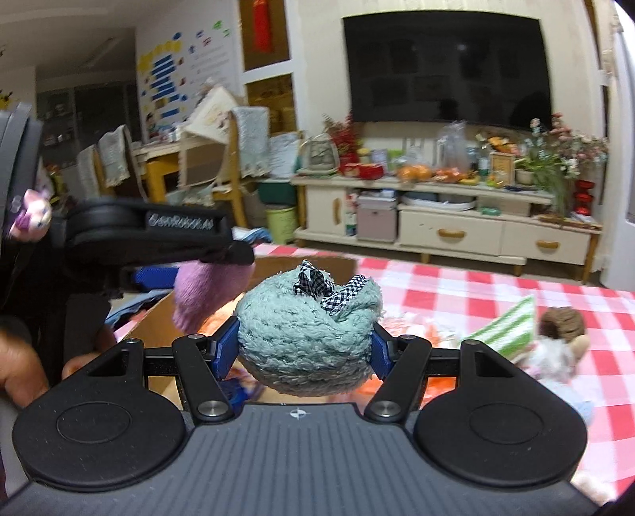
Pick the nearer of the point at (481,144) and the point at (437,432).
point at (437,432)
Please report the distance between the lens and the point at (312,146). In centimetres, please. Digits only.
159
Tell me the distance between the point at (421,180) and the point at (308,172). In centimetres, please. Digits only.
62
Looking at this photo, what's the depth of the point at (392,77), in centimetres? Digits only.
131
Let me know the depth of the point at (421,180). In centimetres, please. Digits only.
126
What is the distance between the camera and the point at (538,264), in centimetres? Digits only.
111
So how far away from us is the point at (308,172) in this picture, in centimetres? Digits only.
158
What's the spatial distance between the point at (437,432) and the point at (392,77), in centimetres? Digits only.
164
